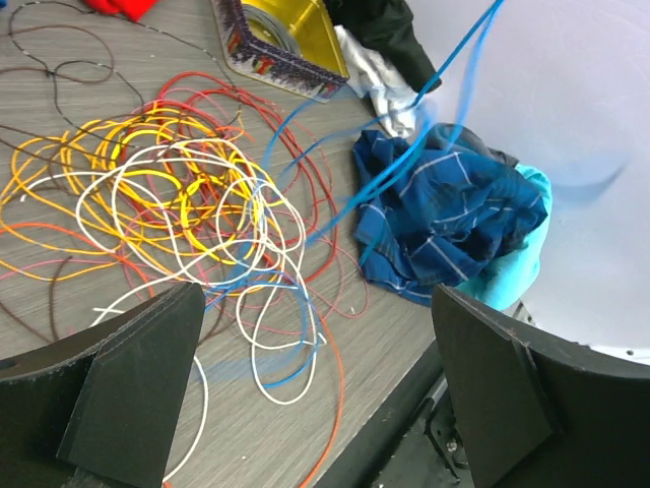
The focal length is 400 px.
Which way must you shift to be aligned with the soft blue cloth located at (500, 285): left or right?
right
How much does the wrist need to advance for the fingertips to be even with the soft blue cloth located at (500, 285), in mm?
210 mm
